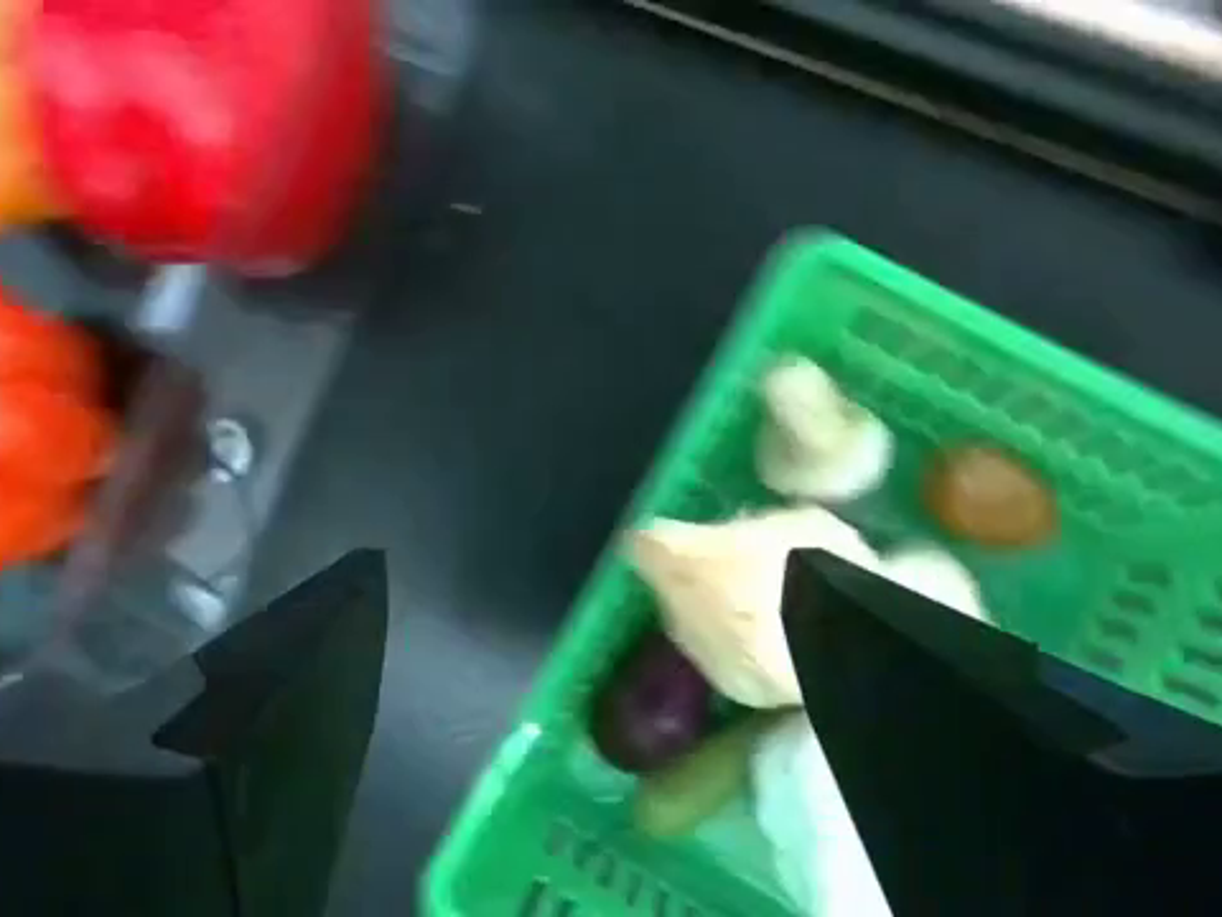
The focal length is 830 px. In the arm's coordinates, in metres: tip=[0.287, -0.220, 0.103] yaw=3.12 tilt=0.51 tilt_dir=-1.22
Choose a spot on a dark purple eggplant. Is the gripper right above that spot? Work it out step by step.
Dark purple eggplant: at (658, 694)
Going straight down, the gripper lands at: (636, 585)
Offset right in the image: about 0.002 m
Offset up in the image: about -0.025 m
Image right, in the arm's axes = (cos(yaw), sin(yaw)) = (cos(3.12), sin(3.12)) = (-1.000, 0.022)
Image up, in the arm's axes = (-sin(yaw), cos(yaw)) = (-0.022, -1.000)
Move = offset right * image right + offset up * image up = 0.002 * (-1.000, 0.022) + (-0.025) * (-0.022, -1.000) = (-0.001, 0.025) m
Goal = tip + move = (0.287, -0.220) + (-0.001, 0.025) = (0.286, -0.195) m
Length of the move = sqrt((-0.001)^2 + 0.025^2) = 0.025 m
Lined up (within 0.02 m)? 0.025 >= 0.02, so no
